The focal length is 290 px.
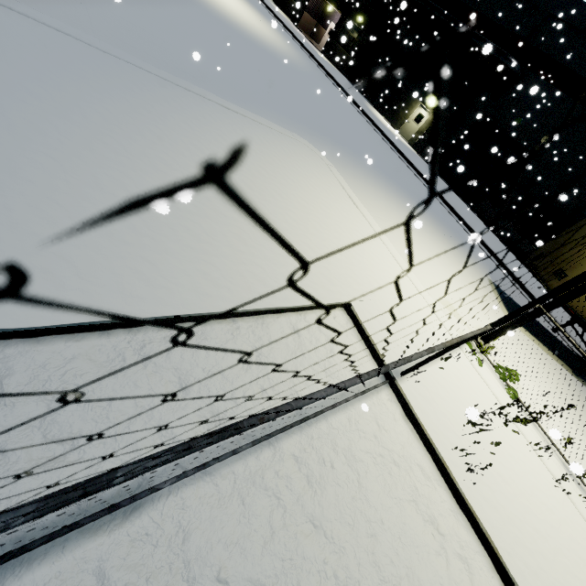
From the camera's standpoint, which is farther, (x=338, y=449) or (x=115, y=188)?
(x=115, y=188)

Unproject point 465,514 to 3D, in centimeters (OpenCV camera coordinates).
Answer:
(193, 248, 328)

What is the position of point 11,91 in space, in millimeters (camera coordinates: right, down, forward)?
(-2965, -2126, 3086)

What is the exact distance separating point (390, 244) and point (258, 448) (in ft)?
18.2

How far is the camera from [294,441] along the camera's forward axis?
2674mm

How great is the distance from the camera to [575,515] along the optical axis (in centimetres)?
432

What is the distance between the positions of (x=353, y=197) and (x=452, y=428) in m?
5.47

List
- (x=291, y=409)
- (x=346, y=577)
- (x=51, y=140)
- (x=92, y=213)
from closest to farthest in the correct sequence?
(x=291, y=409) → (x=346, y=577) → (x=92, y=213) → (x=51, y=140)

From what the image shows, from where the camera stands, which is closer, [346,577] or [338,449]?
[346,577]

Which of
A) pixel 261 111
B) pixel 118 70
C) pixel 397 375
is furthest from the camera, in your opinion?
pixel 261 111

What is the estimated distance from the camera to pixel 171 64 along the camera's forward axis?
6.70 meters

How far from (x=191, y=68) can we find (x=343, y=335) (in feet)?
25.2

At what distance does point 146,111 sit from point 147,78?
1233 millimetres

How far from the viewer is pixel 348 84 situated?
2517 cm

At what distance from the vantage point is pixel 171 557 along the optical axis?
69.9 inches

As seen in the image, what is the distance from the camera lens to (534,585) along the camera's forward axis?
10.0 ft

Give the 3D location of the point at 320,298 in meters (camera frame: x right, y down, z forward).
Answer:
(0.37, 0.07, 3.97)

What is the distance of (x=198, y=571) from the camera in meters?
1.80

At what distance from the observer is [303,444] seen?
270 centimetres

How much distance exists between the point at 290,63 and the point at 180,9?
7.87 metres

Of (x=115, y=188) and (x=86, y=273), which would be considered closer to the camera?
(x=86, y=273)

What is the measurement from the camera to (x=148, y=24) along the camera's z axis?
742 cm

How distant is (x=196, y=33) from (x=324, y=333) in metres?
11.0
